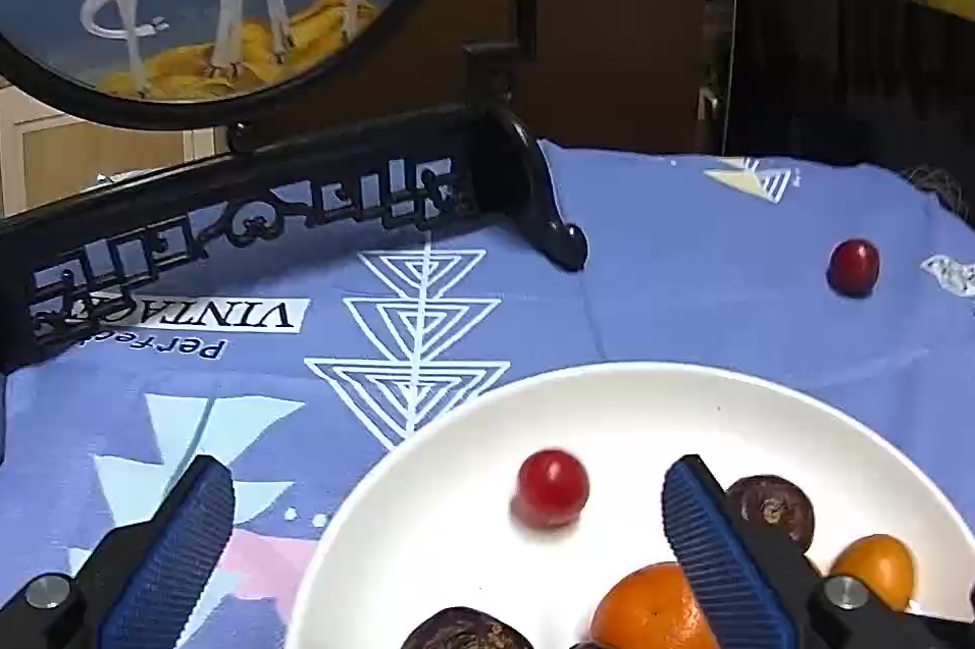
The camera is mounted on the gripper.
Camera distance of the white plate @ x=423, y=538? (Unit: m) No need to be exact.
0.22
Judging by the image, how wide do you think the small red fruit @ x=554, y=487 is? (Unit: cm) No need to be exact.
3
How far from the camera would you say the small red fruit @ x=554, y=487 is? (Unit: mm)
217
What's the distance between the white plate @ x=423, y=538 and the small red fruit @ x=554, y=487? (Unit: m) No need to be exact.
0.05
